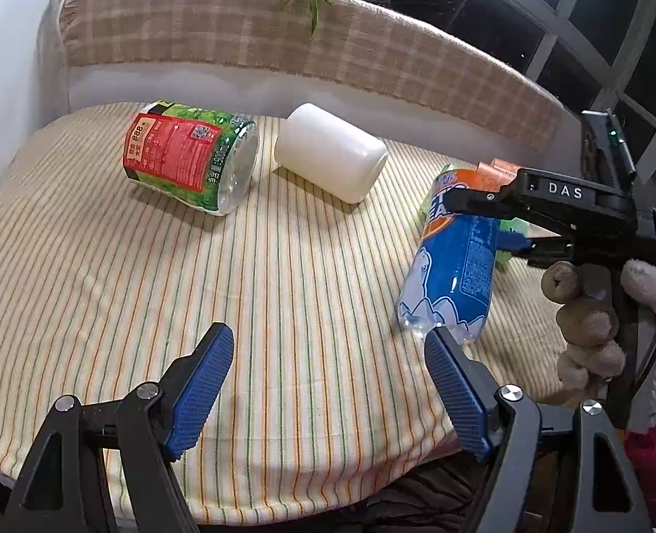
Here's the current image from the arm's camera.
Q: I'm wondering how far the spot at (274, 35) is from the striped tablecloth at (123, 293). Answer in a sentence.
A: The actual distance between the striped tablecloth at (123, 293) and the spot at (274, 35) is close to 354 mm.
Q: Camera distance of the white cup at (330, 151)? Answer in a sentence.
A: Relative to the camera, the white cup at (330, 151) sits at a depth of 259 mm.
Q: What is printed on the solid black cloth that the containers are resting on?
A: The cloth isn't solid black; it is pale cream with thin coloured stripes.
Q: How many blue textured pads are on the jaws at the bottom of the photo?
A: There are two blue textured pads.
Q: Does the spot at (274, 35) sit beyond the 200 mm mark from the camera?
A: Yes
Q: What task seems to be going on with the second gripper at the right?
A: It seems to be picking up or placing a blue-labelled bottle on the striped cloth.
